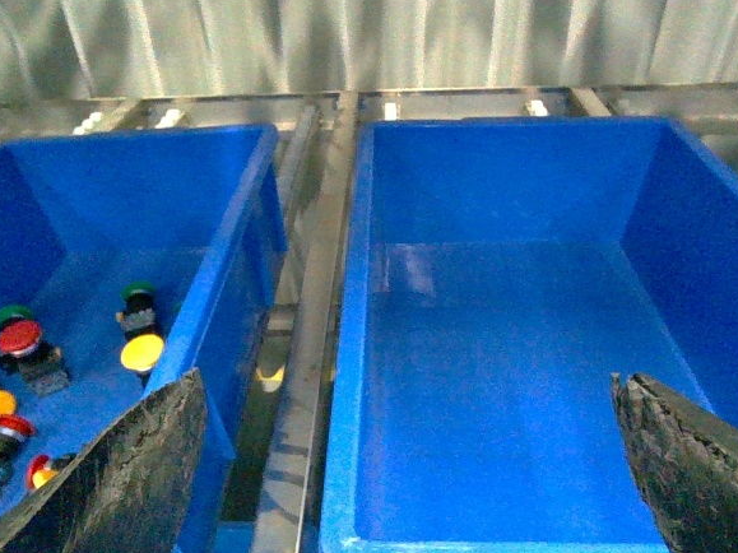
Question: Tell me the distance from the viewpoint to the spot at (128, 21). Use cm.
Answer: Approx. 99.7 cm.

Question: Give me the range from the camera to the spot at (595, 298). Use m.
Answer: Approx. 0.598 m.

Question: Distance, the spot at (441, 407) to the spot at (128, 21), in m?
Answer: Approx. 0.982 m.

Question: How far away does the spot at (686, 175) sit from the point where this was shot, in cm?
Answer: Approx. 53.1 cm.

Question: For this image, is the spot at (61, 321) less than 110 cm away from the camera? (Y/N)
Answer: Y.

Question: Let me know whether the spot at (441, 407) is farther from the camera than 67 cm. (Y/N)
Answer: N.

